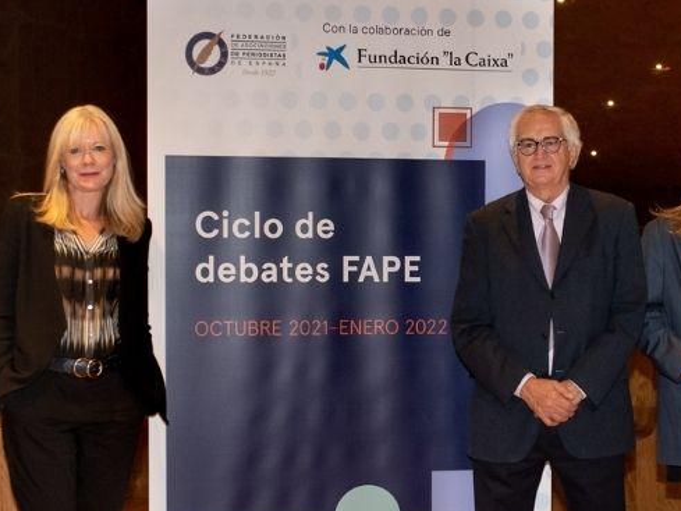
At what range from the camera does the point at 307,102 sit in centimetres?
413

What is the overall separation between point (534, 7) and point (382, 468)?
5.02 feet

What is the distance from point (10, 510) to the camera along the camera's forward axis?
4943 millimetres

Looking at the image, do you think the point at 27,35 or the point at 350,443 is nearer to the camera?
the point at 350,443

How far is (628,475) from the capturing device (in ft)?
21.2

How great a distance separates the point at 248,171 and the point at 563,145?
0.96 metres

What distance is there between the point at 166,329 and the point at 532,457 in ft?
3.83

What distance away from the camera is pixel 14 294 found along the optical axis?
3.85m

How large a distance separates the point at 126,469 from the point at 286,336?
0.61m

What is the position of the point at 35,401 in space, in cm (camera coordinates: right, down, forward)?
(-83, 41, 382)

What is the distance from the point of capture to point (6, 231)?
12.7ft

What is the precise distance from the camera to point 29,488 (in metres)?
3.85

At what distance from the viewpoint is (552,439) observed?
3.83 m

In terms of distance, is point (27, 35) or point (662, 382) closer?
point (662, 382)

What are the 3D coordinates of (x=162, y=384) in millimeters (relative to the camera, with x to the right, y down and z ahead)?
(-507, 377, 3947)

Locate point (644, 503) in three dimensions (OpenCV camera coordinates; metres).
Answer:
(1.50, 1.23, 6.43)

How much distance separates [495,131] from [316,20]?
0.64m

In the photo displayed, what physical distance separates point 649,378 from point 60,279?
3469 mm

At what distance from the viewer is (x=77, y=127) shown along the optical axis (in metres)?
3.84

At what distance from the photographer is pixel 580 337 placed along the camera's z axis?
3.80m
